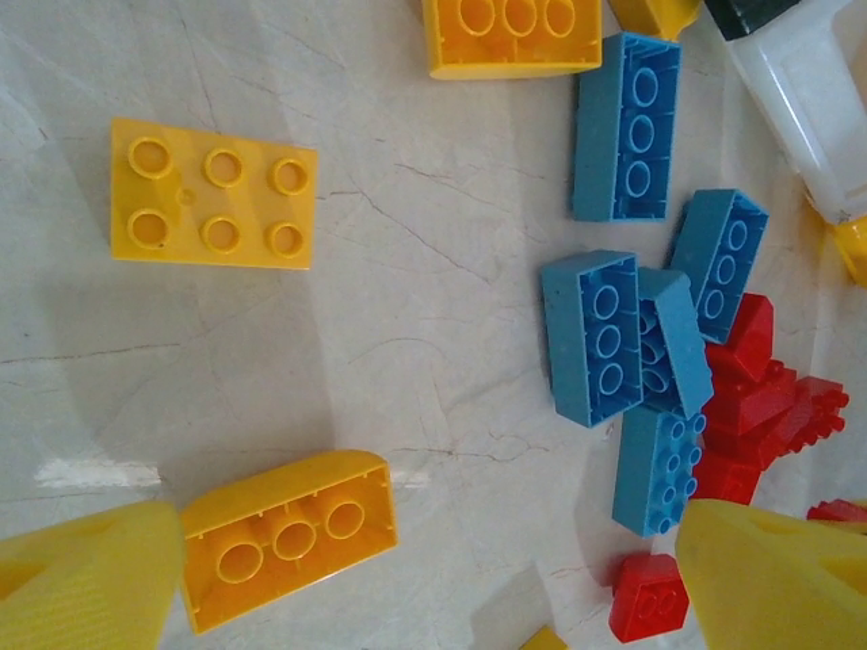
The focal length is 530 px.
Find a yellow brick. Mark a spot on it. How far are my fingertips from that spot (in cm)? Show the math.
Where the fingertips would meet: pixel (430, 528), depth ≈ 9.3 cm
Yellow brick: pixel (199, 197), depth ≈ 12.7 cm
Forward = object depth − fingertip depth = 12.7 − 9.3 = 3.4 cm
Right of the fingertips ≈ -5.5 cm
Down from the fingertips ≈ -6.6 cm
Distance = √(forward² + right² + down²) = √(3.4² + (-5.5)² + (-6.6)²) = 9.2 cm
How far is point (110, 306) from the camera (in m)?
0.14
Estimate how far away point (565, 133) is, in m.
0.20
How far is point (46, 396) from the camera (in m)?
0.14
